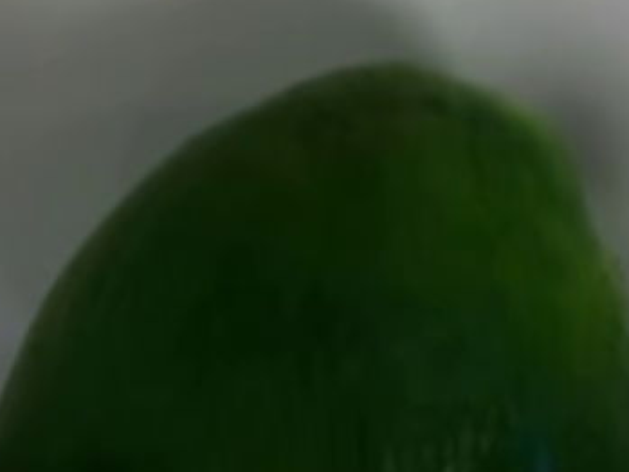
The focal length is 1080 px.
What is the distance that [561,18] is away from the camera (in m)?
0.124

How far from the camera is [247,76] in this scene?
0.434 feet

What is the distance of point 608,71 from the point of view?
12.5cm

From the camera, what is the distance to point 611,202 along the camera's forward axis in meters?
0.132
